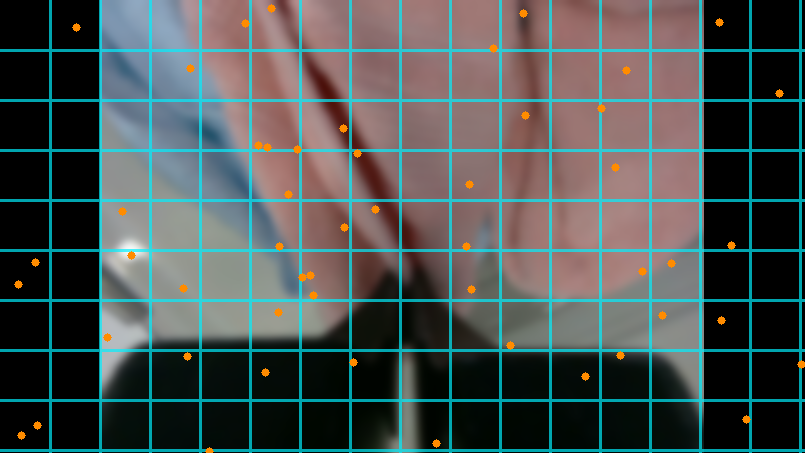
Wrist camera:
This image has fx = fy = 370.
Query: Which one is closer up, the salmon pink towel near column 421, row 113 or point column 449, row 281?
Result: salmon pink towel near column 421, row 113
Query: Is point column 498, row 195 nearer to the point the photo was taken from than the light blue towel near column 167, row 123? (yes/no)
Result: No
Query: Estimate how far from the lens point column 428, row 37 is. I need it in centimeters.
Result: 11.4
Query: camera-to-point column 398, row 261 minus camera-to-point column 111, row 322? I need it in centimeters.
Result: -10.7
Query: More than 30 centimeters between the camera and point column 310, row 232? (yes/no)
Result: No
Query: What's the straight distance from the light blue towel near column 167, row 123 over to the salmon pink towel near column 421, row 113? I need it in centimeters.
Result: 8.9
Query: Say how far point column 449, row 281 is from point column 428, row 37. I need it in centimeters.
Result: 8.2
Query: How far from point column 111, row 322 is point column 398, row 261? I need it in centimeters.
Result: 22.2
